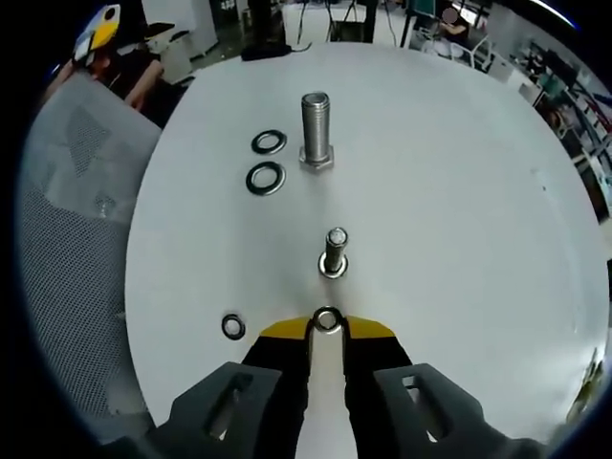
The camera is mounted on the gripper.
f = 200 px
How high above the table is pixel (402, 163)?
0.0 inches
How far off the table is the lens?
5.5 inches
